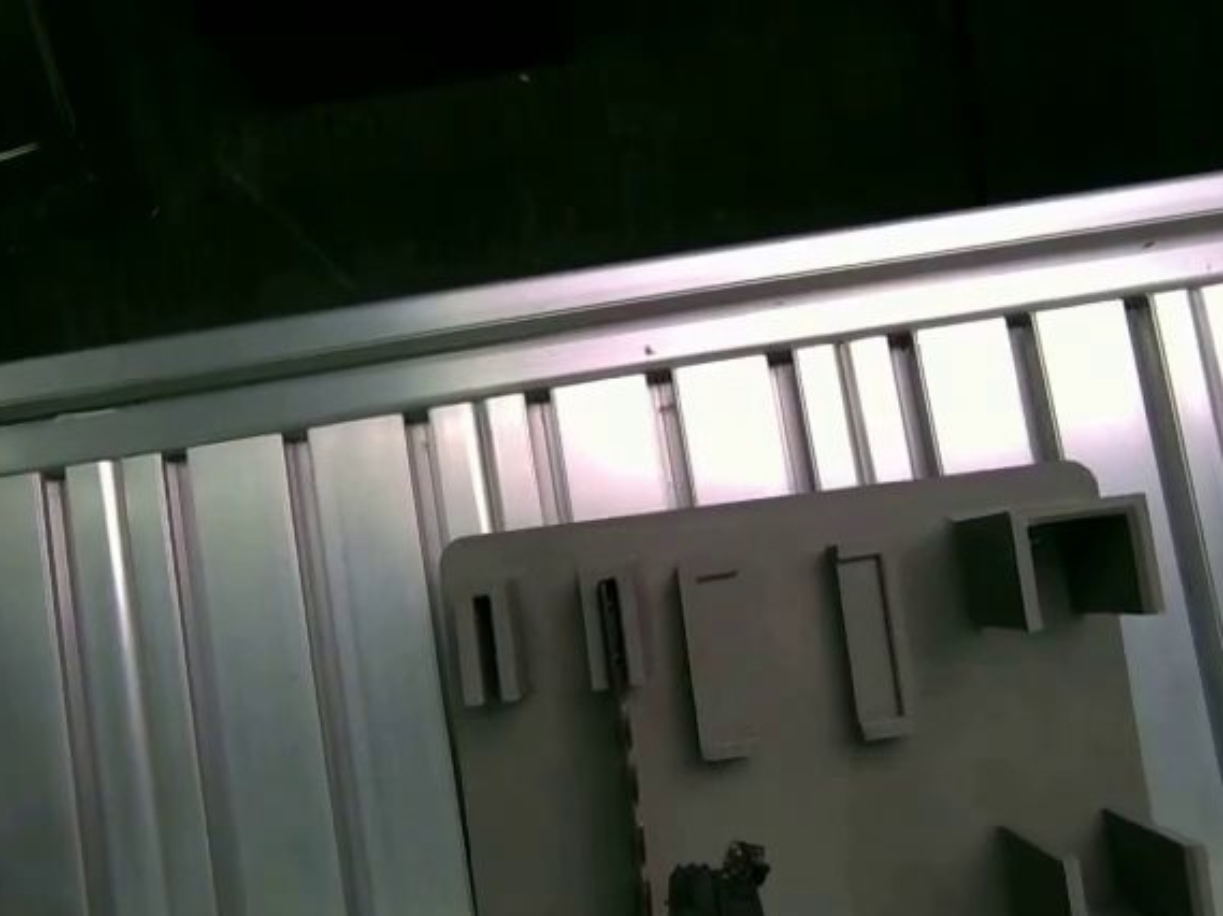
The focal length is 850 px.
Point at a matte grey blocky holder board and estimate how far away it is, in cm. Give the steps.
Location: (869, 682)
Edges: (467, 828), (1137, 744)
Apparent size = sqrt((1137 - 467)**2 + (828 - 744)**2) = 675 px
Real size ~ 20.8 cm
Distance from the camera = focal length * real size / apparent size = 850 * 20.8 / 675 = 26.2 cm
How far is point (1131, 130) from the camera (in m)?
1.060
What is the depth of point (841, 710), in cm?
26.1
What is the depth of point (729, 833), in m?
0.258
